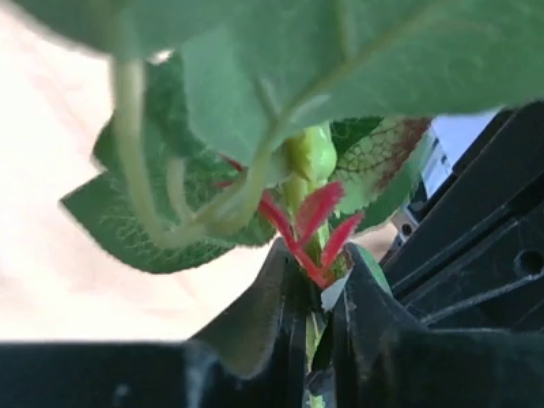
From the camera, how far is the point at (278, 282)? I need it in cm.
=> 11
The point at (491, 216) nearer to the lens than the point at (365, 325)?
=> nope
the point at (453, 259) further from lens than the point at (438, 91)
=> yep
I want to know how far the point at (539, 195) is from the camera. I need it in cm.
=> 17
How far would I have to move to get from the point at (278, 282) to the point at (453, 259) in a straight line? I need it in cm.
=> 9
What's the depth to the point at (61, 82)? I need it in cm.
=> 36
